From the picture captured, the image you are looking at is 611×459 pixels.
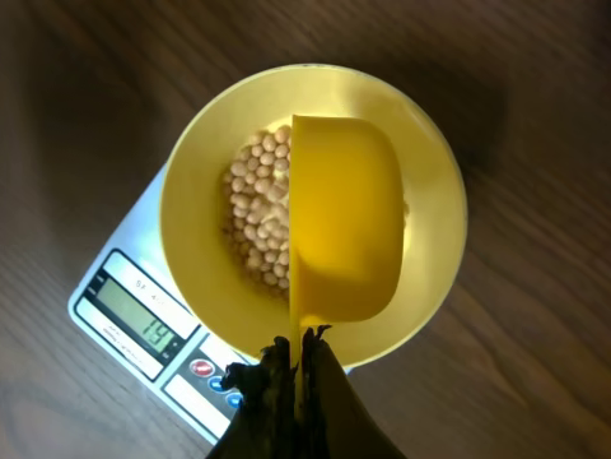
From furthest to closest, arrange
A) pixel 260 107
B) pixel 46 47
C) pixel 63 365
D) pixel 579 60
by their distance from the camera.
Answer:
pixel 63 365, pixel 46 47, pixel 579 60, pixel 260 107

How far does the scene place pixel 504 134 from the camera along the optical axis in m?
0.23

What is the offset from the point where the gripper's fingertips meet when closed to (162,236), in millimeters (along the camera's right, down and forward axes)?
(-53, -32, 69)

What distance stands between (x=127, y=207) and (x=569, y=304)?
0.26 m

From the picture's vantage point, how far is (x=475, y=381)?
0.24m

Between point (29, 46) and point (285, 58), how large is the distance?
0.16 meters

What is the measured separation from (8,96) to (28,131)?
0.085 feet

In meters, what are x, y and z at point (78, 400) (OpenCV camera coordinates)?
(-0.153, 0.115, 0.269)

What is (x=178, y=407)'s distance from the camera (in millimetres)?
246

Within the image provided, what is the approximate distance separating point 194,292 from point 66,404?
0.581 feet

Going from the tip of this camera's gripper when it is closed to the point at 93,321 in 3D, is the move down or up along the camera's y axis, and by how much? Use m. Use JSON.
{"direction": "down", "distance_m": 0.022}

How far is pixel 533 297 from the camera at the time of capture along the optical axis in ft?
0.78

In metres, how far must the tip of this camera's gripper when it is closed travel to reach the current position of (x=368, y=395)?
0.18

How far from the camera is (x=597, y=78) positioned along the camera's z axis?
22.3cm

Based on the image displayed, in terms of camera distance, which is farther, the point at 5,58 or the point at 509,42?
the point at 5,58

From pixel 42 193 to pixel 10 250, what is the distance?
0.05m

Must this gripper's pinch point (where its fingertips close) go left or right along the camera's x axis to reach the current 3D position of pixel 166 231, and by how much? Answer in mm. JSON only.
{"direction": "left", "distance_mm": 52}

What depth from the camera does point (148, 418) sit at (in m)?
0.27

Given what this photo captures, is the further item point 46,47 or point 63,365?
point 63,365

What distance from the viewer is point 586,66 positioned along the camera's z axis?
0.22 m

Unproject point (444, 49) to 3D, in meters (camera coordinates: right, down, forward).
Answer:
(0.076, -0.098, 0.227)

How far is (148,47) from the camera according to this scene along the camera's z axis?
0.24 m

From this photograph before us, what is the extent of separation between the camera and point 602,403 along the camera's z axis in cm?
24.1

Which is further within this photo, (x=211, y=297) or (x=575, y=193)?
(x=575, y=193)

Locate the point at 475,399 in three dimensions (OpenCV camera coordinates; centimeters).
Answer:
(9.9, 10.0, 24.7)

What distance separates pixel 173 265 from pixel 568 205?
0.686ft

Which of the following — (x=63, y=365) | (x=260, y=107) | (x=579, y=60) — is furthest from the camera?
(x=63, y=365)
